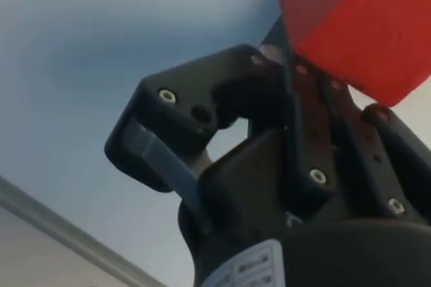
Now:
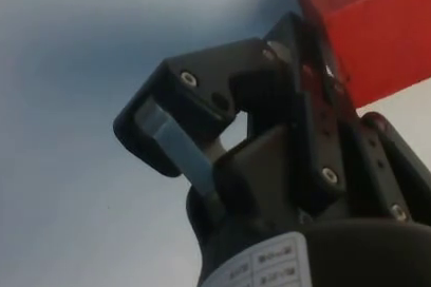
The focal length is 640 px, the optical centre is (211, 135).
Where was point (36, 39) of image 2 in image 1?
out of view
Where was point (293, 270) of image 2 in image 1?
moved
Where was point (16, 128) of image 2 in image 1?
out of view
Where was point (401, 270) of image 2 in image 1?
on the gripper
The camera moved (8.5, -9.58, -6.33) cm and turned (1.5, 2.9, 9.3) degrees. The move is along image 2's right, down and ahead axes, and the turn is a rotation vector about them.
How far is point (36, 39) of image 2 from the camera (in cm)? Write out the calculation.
Same point in image 1: out of view, so can't triangulate
Depth by eye ~ 26.4 cm
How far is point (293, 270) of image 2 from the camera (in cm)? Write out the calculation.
Same point in image 1: it moved, so can't triangulate
Depth by eye ~ 11.5 cm
